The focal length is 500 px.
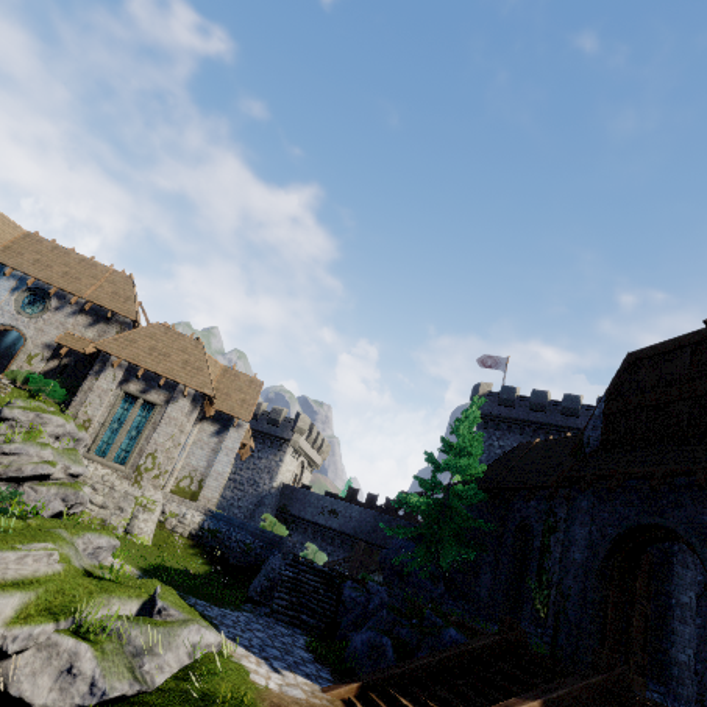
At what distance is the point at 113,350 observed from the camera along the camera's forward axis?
1041 inches

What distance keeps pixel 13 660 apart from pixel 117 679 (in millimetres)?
1697

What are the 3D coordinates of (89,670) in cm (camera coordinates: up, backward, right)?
(-531, -869, -448)

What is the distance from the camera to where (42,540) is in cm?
1050

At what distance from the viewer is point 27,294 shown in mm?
28837

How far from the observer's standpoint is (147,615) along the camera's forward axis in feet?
35.4

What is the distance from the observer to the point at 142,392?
26.7 meters

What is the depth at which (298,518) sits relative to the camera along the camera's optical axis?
1938 inches

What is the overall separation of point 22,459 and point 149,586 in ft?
27.2

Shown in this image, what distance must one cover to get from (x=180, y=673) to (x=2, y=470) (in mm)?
12236

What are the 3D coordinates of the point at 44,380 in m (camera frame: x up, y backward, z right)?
(-1.29, -25.23, -15.93)

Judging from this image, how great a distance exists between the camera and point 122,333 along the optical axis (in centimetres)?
2761

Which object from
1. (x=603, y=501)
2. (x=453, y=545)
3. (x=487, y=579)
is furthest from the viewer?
(x=487, y=579)

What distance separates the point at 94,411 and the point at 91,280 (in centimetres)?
970

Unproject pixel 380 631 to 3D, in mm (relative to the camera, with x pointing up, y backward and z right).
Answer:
(-7219, -13706, 652)

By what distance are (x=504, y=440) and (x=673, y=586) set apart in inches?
1125

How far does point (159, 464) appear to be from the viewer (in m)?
26.1

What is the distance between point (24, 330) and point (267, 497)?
28113mm

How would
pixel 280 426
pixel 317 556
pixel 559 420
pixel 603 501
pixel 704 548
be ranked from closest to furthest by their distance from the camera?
pixel 704 548 → pixel 603 501 → pixel 317 556 → pixel 559 420 → pixel 280 426

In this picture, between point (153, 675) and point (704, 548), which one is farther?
point (704, 548)

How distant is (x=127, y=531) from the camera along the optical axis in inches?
959

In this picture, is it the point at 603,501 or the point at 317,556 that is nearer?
the point at 603,501

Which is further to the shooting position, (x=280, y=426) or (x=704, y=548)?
(x=280, y=426)
